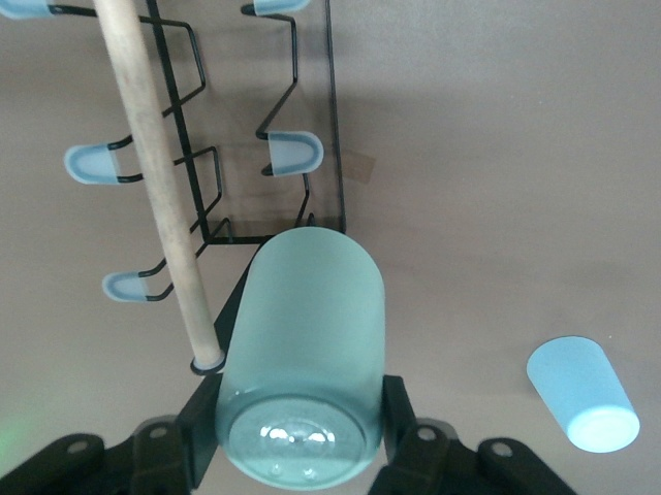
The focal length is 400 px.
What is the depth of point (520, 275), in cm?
37.0
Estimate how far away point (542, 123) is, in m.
0.309
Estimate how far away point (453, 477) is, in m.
0.103
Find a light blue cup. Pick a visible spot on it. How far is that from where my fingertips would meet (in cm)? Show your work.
Where the fingertips would meet: at (306, 394), depth ≈ 16.4 cm
Light blue cup: at (572, 375), depth ≈ 36.5 cm
Ahead = object depth - fingertip depth = 36.5 - 16.4 = 20.1 cm
Right of the fingertips ≈ 23.1 cm
Down from the fingertips ≈ 5.7 cm
Total distance = sqrt(ahead^2 + right^2 + down^2) = sqrt(20.1^2 + 23.1^2 + 5.7^2) = 31.1 cm
